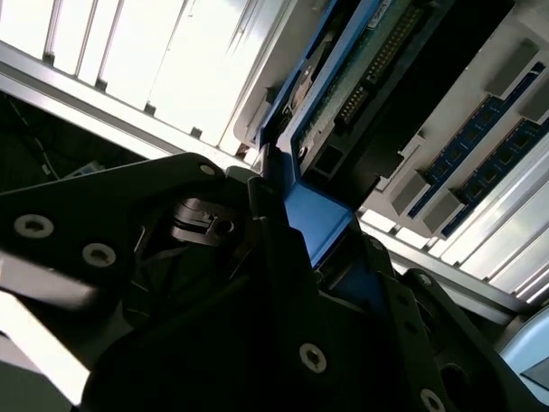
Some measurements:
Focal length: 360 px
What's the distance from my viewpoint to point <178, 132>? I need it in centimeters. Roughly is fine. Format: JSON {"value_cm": 29}
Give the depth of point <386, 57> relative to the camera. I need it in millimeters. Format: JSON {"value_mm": 111}
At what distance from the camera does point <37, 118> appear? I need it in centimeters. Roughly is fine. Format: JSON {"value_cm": 111}
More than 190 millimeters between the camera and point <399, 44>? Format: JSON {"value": false}
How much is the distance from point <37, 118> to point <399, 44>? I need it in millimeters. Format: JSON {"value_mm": 1292}
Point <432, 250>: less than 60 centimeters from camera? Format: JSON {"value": true}
